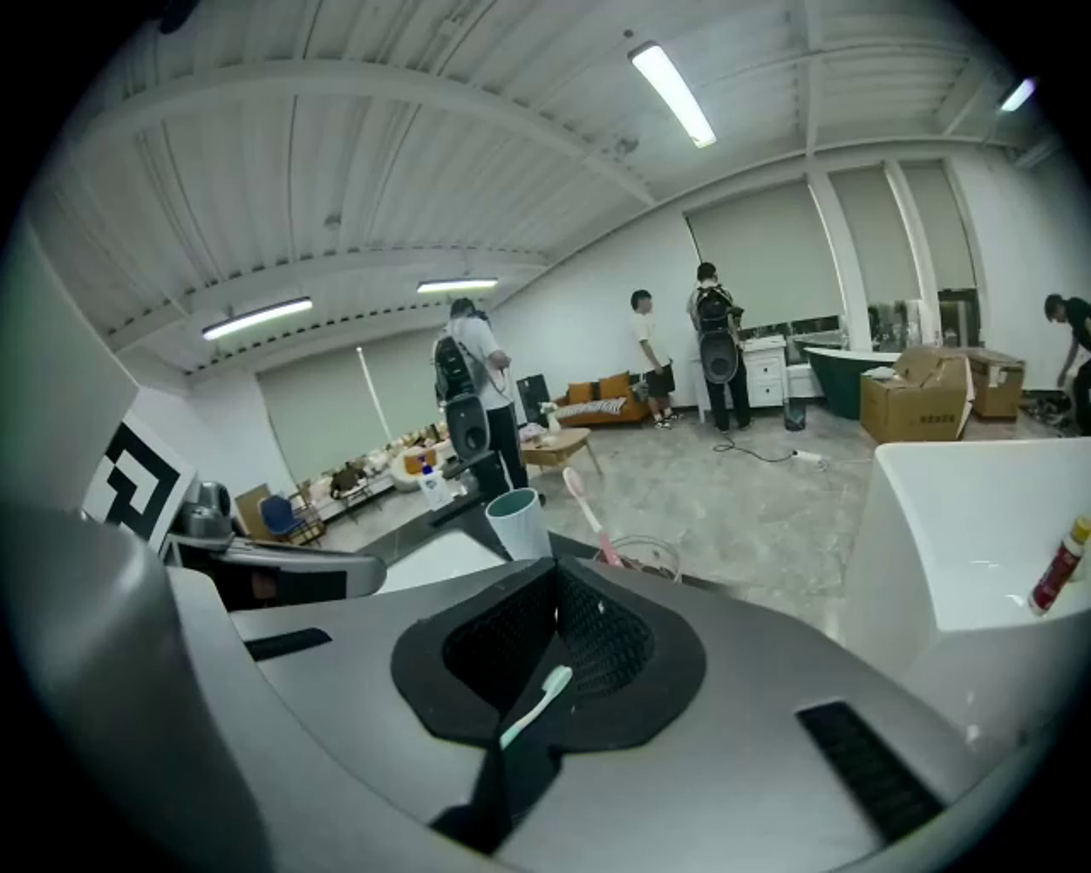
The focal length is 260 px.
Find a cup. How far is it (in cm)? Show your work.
Location: (517, 517)
Endpoints: (496, 531), (545, 520)
Size in pixels = √((545 − 496)² + (531 − 520)²) = 50 px
Actual size ≈ 6.9 cm
Depth = focal length × actual size ÷ size in pixels = 260 × 6.9 ÷ 50 = 35.9 cm
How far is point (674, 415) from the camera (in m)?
3.091
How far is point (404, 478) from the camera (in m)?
3.501
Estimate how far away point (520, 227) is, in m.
2.665
